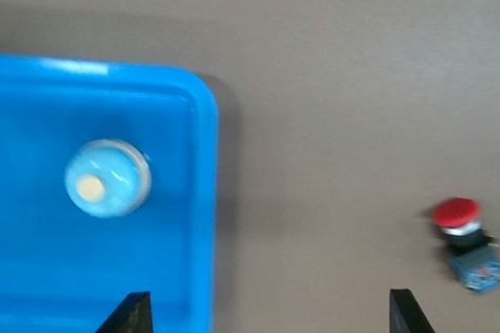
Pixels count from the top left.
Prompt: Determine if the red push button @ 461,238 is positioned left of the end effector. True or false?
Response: false

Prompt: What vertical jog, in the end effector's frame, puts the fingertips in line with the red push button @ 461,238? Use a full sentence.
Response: The TCP, moving up or down in the tool frame to center on the red push button @ 461,238, needs to go 0.033 m down.

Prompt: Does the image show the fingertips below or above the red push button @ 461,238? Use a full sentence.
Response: The fingertips appear below the red push button @ 461,238 in the image.

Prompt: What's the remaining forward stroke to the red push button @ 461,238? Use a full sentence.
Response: Along where the gripper points, the separation between its tips and the red push button @ 461,238 is 0.168 m.

